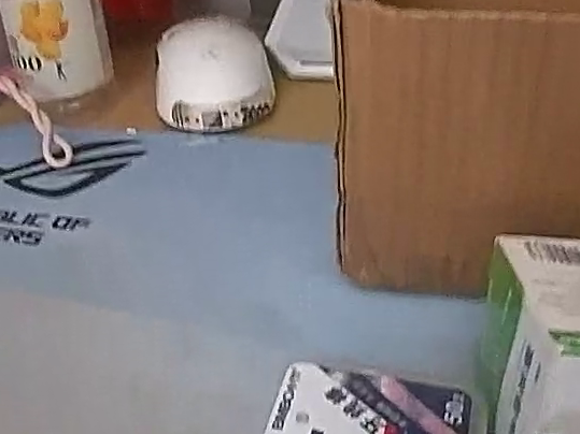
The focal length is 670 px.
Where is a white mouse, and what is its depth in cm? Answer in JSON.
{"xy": [211, 64], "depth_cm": 33.0}
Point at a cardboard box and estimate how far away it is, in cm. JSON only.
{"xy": [534, 74], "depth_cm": 15.7}
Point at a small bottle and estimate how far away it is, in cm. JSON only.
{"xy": [55, 26], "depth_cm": 32.1}
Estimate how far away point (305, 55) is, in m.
0.357
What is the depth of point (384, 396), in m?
0.157
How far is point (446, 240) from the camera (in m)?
0.202
